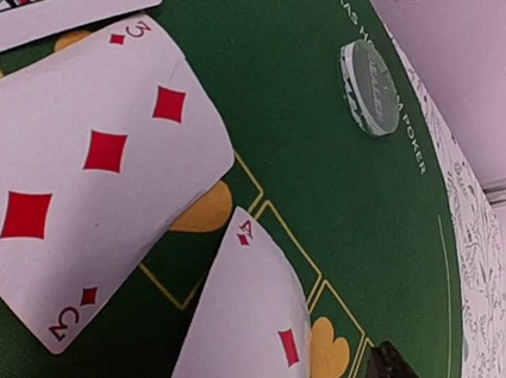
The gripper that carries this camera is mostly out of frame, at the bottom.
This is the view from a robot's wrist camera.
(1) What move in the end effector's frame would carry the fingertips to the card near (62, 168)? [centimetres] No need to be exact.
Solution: left by 6, up by 5 and forward by 1
